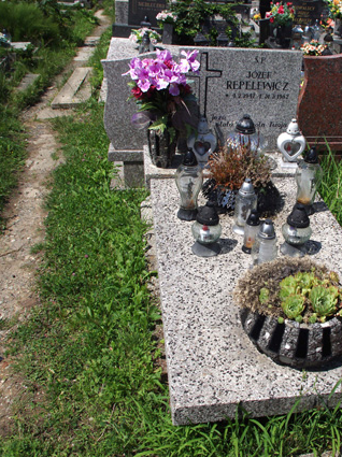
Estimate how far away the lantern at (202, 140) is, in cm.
303.0
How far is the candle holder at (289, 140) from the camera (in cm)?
275.7
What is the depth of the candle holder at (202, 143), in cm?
303.0
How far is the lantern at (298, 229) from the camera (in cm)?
240.1
